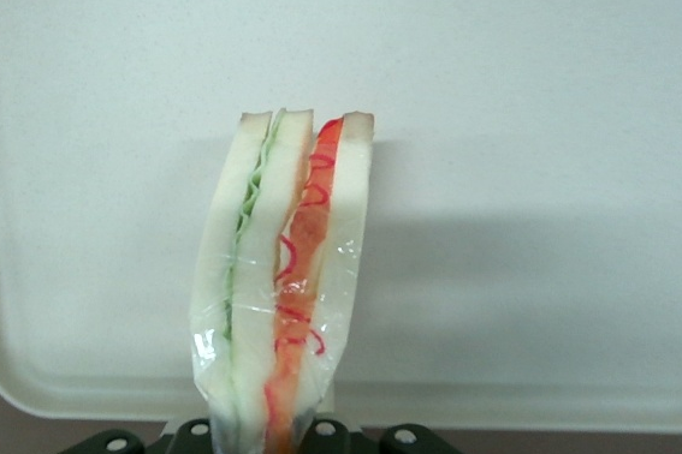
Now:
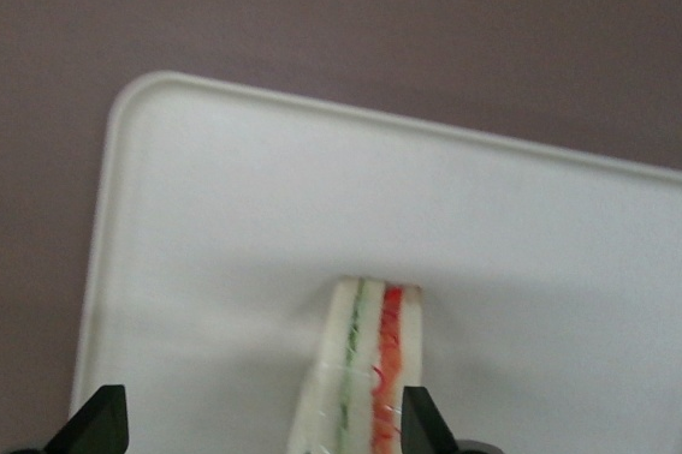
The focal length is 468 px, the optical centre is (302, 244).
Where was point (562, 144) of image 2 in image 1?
out of view
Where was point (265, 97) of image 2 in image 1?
out of view
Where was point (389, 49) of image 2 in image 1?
out of view
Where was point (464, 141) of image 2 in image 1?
out of view
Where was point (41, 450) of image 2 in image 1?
on the gripper
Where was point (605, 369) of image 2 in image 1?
[638, 119]
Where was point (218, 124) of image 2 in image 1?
out of view
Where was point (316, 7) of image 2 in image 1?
out of view
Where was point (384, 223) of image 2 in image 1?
out of view
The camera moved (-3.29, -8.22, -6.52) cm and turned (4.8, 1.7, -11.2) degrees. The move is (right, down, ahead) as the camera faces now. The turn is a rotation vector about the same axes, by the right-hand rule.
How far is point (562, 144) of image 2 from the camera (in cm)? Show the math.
Same point in image 1: out of view, so can't triangulate
Depth: about 26.0 cm
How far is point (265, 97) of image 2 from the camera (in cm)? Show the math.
Same point in image 1: out of view, so can't triangulate
Depth: about 26.4 cm
